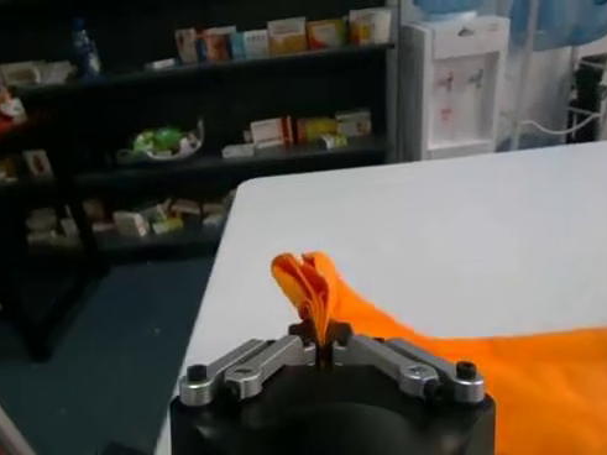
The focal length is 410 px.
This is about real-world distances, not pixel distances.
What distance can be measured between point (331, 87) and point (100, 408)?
1.50 metres

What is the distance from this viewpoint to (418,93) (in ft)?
4.97

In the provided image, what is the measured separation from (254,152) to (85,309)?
972 mm

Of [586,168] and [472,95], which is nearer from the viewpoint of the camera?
[586,168]

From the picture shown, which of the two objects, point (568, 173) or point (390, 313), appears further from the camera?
point (568, 173)

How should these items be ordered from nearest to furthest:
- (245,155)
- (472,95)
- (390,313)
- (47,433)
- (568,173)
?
1. (390,313)
2. (568,173)
3. (47,433)
4. (472,95)
5. (245,155)

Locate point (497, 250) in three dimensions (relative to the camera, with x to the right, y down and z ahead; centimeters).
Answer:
(20.0, 2.4, 42.4)

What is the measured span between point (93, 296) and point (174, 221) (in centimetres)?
49.0

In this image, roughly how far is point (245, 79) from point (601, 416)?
68.41 inches

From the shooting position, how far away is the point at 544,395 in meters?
0.27

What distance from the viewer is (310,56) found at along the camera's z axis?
4.895 ft

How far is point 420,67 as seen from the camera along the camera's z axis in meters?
1.45

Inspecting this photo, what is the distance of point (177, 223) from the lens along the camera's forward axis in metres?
1.97

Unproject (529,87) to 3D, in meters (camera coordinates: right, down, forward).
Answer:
(0.999, -0.619, 1.821)

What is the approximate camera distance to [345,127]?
176.7cm

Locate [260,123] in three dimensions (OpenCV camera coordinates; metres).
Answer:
(-0.188, -0.447, 1.756)

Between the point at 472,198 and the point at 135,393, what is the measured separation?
1225 mm

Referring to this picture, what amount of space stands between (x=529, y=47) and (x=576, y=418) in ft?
5.03

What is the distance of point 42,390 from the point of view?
4.410 feet

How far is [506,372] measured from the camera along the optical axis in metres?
0.28

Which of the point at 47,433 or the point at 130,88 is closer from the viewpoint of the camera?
the point at 47,433

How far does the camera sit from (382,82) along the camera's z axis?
1.77 meters

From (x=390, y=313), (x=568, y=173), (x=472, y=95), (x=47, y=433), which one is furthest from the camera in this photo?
(x=472, y=95)
